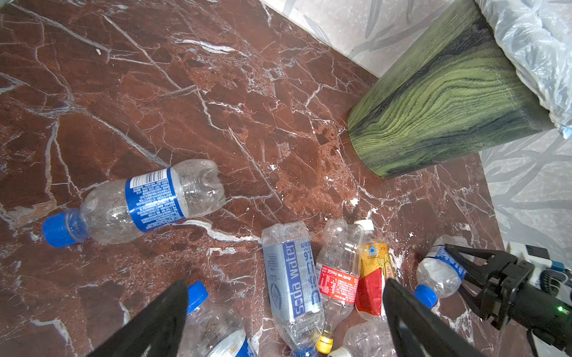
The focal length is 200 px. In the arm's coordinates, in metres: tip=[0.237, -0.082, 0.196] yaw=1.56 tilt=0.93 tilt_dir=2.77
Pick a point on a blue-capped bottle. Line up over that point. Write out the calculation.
Blue-capped bottle: pixel (126, 207)
Spot straight below the gripper: (217, 276)
Gap right in the picture ≈ -0.099 m
Gap up in the picture ≈ 0.059 m
Picture right, in the arm's axes = (cos(yaw), sin(yaw)) = (cos(1.56), sin(1.56)) = (0.011, 1.000)
Picture up, in the arm's axes = (-sin(yaw), cos(yaw)) = (-1.000, 0.011)
Move = gap right * picture right + gap up * picture up = -0.099 * (0.011, 1.000) + 0.059 * (-1.000, 0.011) = (-0.060, -0.098) m
Target = tip + move = (0.237, -0.082) + (-0.060, -0.098) = (0.177, -0.180) m
Distance to move = sqrt((-0.060)^2 + (-0.098)^2) = 0.115 m
Lined up to begin with (within 0.02 m)? 0.115 >= 0.02, so no
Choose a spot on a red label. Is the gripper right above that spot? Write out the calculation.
Red label: pixel (338, 284)
Spot straight below the gripper: (217, 276)
Gap right in the picture ≈ 0.143 m
Gap up in the picture ≈ -0.010 m
Picture right, in the arm's axes = (cos(yaw), sin(yaw)) = (cos(1.56), sin(1.56)) = (0.011, 1.000)
Picture up, in the arm's axes = (-sin(yaw), cos(yaw)) = (-1.000, 0.011)
Move = gap right * picture right + gap up * picture up = 0.143 * (0.011, 1.000) + (-0.010) * (-1.000, 0.011) = (0.012, 0.143) m
Target = tip + move = (0.237, -0.082) + (0.012, 0.143) = (0.249, 0.061) m
Distance to move = sqrt(0.012^2 + 0.143^2) = 0.144 m
Lined up (within 0.02 m)? 0.144 >= 0.02, so no
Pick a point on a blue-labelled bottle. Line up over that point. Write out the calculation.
Blue-labelled bottle: pixel (213, 331)
Spot straight below the gripper: (217, 276)
Gap right in the picture ≈ 0.001 m
Gap up in the picture ≈ -0.053 m
Picture right, in the arm's axes = (cos(yaw), sin(yaw)) = (cos(1.56), sin(1.56)) = (0.011, 1.000)
Picture up, in the arm's axes = (-sin(yaw), cos(yaw)) = (-1.000, 0.011)
Move = gap right * picture right + gap up * picture up = 0.001 * (0.011, 1.000) + (-0.053) * (-1.000, 0.011) = (0.053, 0.000) m
Target = tip + move = (0.237, -0.082) + (0.053, 0.000) = (0.290, -0.082) m
Distance to move = sqrt(0.053^2 + 0.000^2) = 0.053 m
Lined up to begin with (within 0.02 m)? 0.053 >= 0.02, so no
